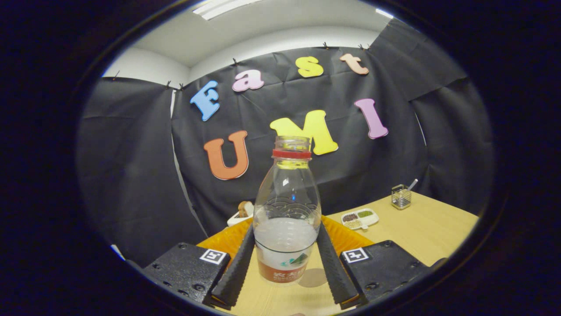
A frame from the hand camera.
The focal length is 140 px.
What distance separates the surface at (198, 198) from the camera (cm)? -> Approximately 85.4 centimeters.
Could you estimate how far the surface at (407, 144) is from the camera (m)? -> The depth is 0.708 meters.
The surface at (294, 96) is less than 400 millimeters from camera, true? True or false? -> false
